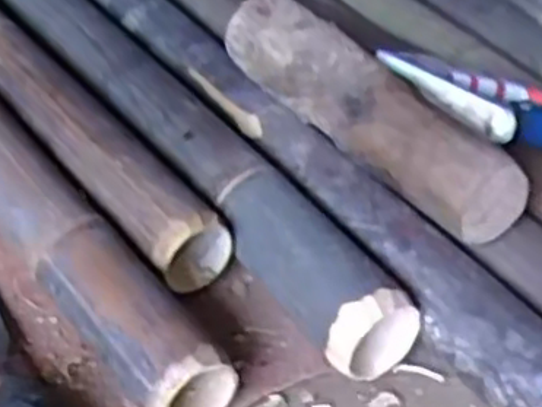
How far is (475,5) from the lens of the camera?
0.858m

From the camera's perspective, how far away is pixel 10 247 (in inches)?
25.01

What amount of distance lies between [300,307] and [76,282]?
0.137 m

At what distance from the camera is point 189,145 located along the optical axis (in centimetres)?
66.7

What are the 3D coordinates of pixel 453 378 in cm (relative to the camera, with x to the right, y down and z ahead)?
(11.2, 10.8, 59.1)

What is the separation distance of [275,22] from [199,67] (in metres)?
0.105

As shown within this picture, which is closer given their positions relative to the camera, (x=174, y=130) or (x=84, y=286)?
(x=84, y=286)

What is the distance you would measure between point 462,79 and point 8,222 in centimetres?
33.5

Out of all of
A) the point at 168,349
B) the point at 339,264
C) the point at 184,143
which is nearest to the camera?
the point at 168,349

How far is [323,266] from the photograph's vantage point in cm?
58.3

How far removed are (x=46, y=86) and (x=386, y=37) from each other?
289 mm

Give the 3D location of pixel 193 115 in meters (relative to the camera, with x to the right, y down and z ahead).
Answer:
(-0.058, -0.065, 0.696)

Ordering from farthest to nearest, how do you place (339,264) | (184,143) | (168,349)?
(184,143) > (339,264) > (168,349)

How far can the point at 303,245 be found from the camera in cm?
59.7

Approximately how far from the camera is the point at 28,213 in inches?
23.71

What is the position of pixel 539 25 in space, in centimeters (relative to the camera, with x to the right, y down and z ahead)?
(23.1, -15.4, 83.2)

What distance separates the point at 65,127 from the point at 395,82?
0.240 m

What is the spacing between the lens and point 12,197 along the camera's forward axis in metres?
0.617

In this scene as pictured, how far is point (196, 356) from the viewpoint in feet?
1.680

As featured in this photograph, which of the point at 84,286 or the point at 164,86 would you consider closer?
the point at 84,286

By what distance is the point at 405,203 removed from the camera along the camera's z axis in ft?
2.056

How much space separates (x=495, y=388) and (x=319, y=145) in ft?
0.700

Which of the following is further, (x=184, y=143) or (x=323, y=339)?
(x=184, y=143)
